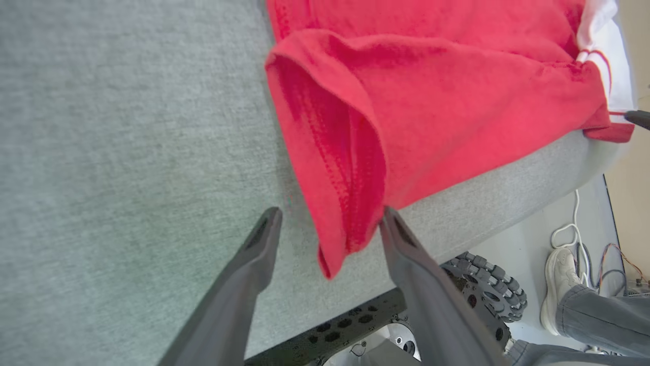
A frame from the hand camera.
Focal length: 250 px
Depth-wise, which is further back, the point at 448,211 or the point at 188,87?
point at 448,211
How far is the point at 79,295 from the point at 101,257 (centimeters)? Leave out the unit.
1.6
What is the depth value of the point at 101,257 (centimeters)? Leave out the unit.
8.7
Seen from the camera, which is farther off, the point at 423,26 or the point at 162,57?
point at 423,26
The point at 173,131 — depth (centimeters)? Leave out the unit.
9.0
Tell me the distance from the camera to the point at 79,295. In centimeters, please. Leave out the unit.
8.6
